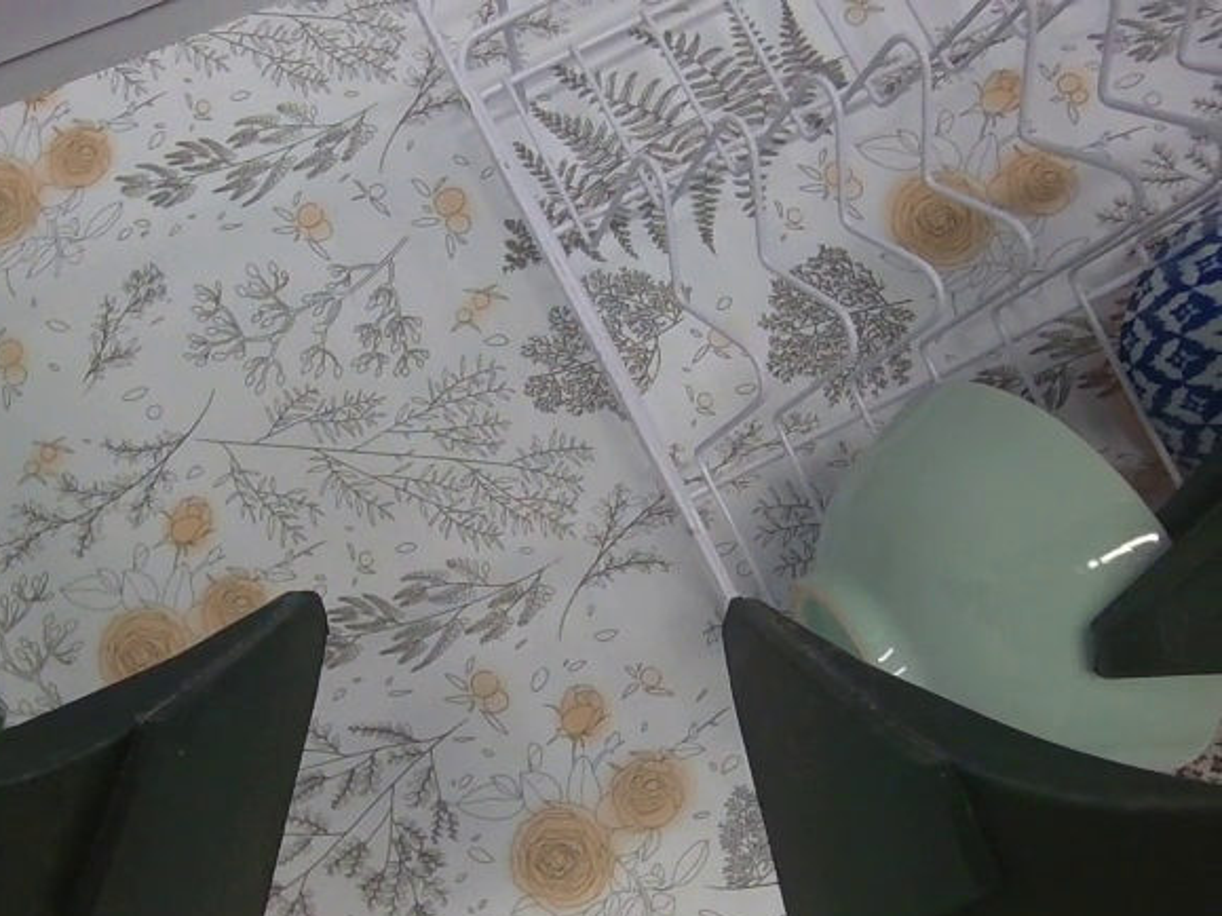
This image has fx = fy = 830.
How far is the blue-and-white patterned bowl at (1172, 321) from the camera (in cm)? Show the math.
Actual size ≈ 7.3 cm
Edges: (1170, 239), (1170, 450)
Size in the image = 450 − 239 = 211 px
Depth = focal length × actual size / size in the image = 830 × 7.3 / 211 = 28.7 cm
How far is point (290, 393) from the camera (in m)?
0.334
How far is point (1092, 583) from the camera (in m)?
0.184
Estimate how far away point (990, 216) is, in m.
0.320
